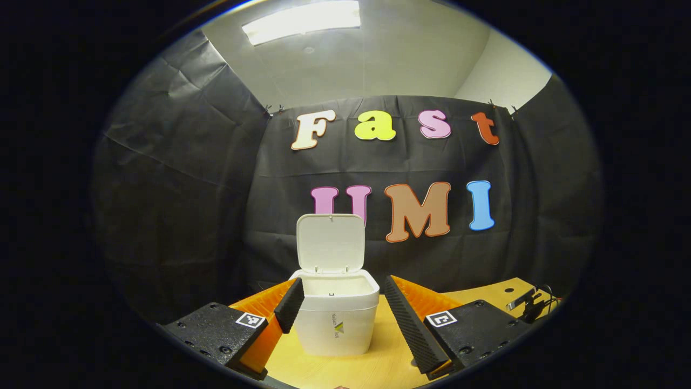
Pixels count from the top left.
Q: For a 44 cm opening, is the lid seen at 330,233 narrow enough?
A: yep
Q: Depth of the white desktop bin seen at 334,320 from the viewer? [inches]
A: ~10.5 in
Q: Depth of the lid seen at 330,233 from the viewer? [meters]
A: ~0.457 m
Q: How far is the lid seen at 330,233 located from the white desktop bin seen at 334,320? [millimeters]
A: ~262 mm
